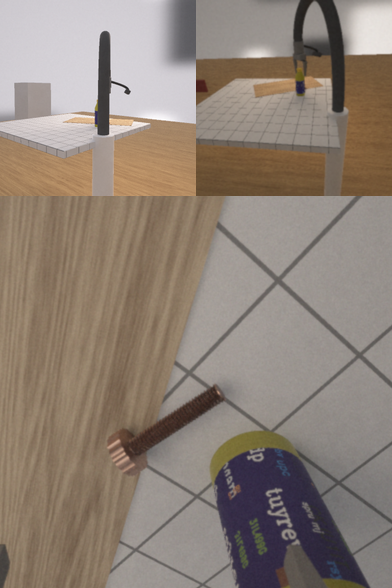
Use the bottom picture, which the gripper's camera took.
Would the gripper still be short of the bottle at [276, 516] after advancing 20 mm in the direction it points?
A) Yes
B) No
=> A)
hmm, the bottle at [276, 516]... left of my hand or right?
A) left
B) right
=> B)
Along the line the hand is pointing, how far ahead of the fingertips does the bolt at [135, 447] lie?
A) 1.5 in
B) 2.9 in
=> B)
